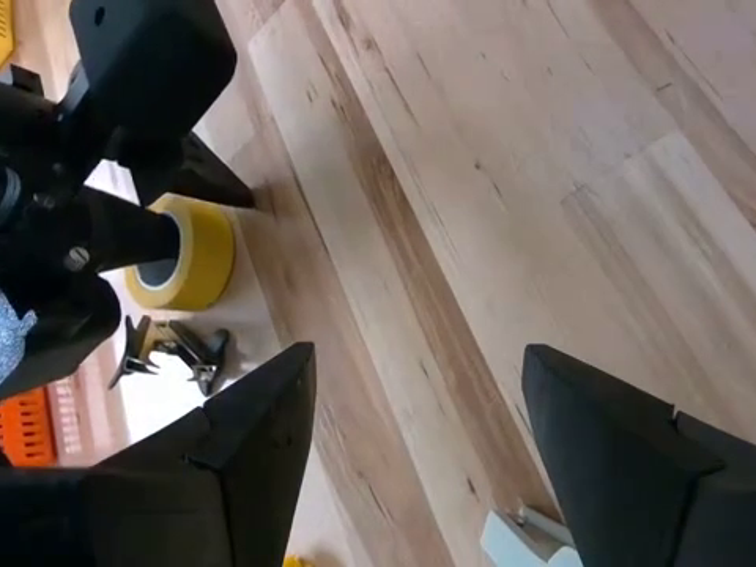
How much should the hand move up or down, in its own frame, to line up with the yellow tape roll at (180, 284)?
down 2.6 centimeters
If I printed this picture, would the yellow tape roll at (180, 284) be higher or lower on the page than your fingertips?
higher
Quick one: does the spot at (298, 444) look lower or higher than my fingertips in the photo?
lower
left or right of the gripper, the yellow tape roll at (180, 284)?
left
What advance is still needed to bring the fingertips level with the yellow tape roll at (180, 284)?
13.3 centimeters
